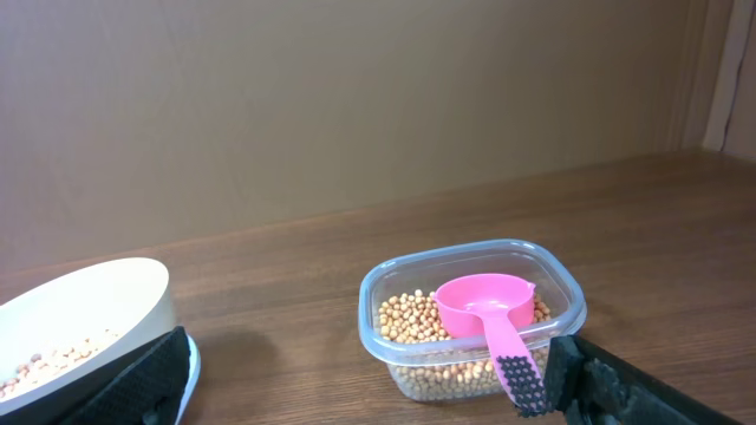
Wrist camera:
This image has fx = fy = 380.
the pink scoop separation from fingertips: 24.7 centimeters
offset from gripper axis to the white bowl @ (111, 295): left 26.0 centimeters; down 15.9 centimeters
